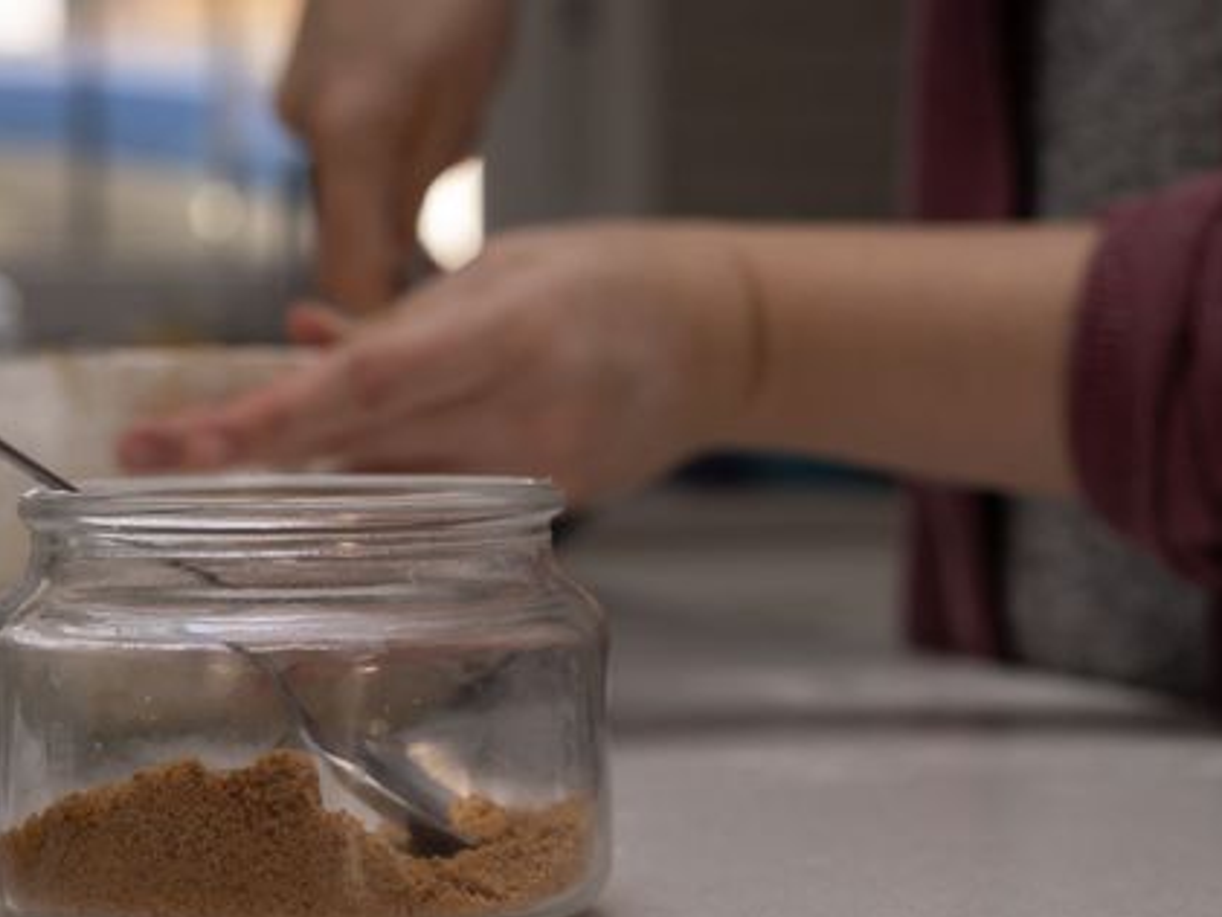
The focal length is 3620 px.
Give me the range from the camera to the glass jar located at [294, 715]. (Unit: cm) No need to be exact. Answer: approx. 57 cm
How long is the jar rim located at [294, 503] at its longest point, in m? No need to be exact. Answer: approx. 0.09 m
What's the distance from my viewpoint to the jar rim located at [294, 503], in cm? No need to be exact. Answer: approx. 58 cm
